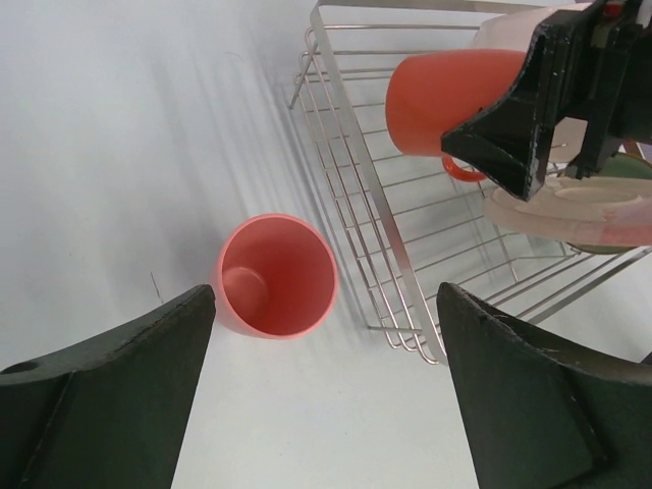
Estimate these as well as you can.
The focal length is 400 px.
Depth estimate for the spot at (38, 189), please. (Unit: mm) It's roughly 286 mm from the lens.
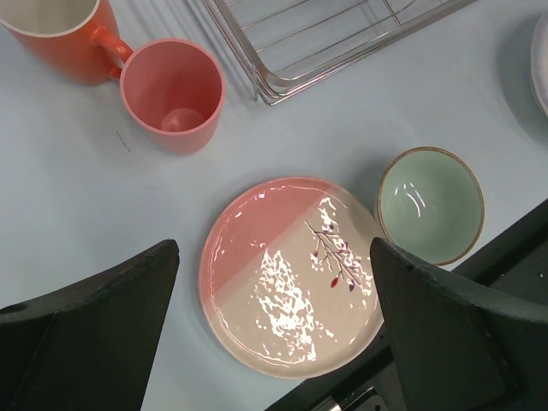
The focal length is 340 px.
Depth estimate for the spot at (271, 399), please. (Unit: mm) It's roughly 341 mm from the lens.
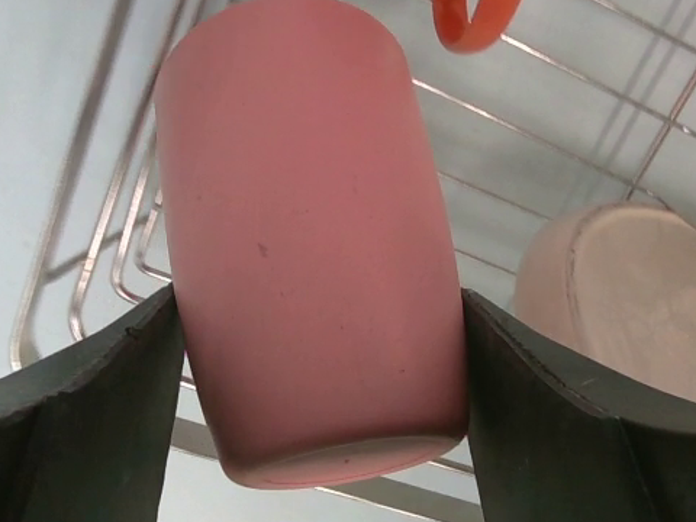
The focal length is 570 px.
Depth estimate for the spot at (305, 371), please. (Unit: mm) It's roughly 105 mm from the lens.
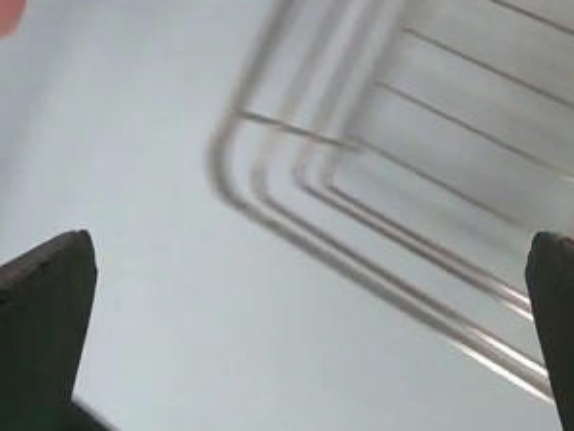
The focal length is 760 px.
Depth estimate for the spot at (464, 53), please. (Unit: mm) It's roughly 377 mm from the lens.
